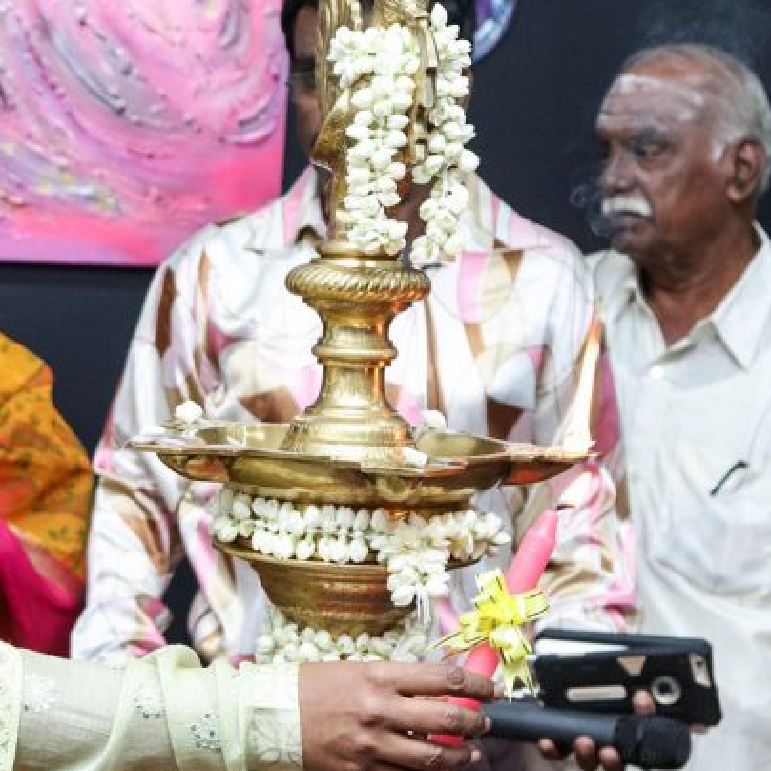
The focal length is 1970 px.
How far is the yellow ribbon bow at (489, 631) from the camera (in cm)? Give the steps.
Edge pixels: (445, 635), (537, 692)
True size ~ 8.9 cm
Apparent size = sqrt((537 - 445)**2 + (692 - 635)**2) = 108 px
Distance = focal length * true size / apparent size = 1970 * 8.9 / 108 = 162.3 cm
